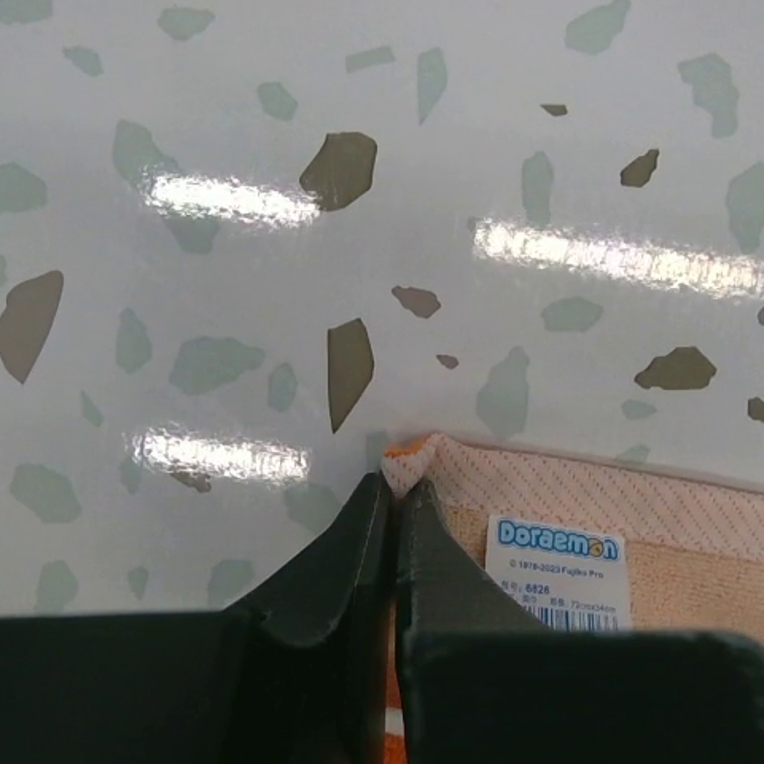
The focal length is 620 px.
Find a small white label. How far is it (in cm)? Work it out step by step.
Pixel: (565, 573)
Opposite edges: (486, 565), (629, 590)
Size in pixels = sqrt((629 - 486)**2 + (590 - 565)**2) = 145 px
Real size ~ 3.6 cm
Depth = focal length * real size / size in pixels = 620 * 3.6 / 145 = 15.4 cm
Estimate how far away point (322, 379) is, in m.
0.146
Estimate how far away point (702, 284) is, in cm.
14.4
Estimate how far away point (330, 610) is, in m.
0.073
